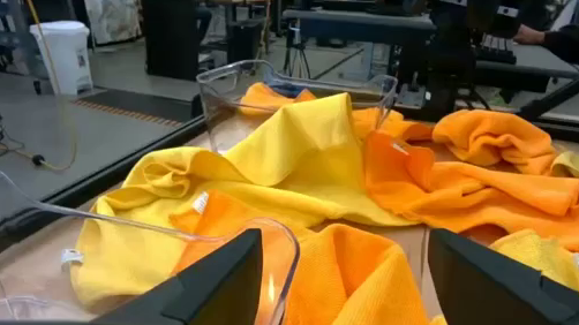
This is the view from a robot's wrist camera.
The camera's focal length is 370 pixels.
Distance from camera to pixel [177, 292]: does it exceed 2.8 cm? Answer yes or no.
yes
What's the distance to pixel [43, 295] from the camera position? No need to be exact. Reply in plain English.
Estimated at 29 cm.
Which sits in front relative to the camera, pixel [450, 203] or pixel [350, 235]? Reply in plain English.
Looks like pixel [350, 235].
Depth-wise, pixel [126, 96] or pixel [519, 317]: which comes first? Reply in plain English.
That's pixel [519, 317].
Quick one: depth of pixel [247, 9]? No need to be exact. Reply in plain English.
Looks like 504 cm.
